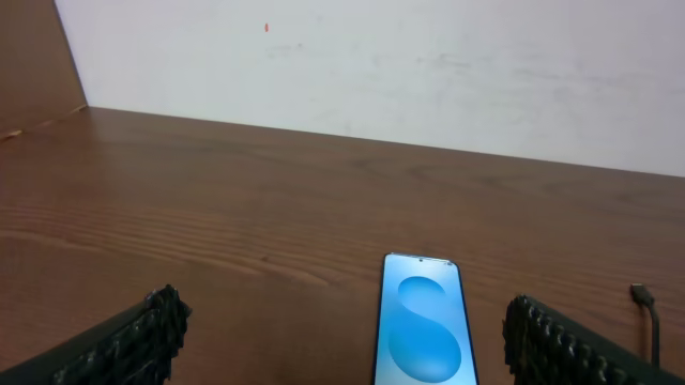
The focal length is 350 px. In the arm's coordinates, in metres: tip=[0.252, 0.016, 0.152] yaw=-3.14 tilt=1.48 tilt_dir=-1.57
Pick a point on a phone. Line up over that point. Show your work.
Phone: pixel (424, 348)
Where the gripper would land: below the image
Error right in the image ≈ 0.074 m
Error up in the image ≈ 0.101 m
Image right, in the arm's axes = (cos(yaw), sin(yaw)) = (cos(-3.14), sin(-3.14)) = (-1.000, -0.002)
Image up, in the arm's axes = (-sin(yaw), cos(yaw)) = (0.002, -1.000)
Move = error right * image right + error up * image up = 0.074 * (-1.000, -0.002) + 0.101 * (0.002, -1.000) = (-0.074, -0.101) m
New position = tip + move = (0.252, 0.016) + (-0.074, -0.101) = (0.178, -0.085) m
Length of the move = sqrt((-0.074)^2 + (-0.101)^2) = 0.125 m
Lined up to begin with (within 0.02 m)? 0.125 >= 0.02, so no
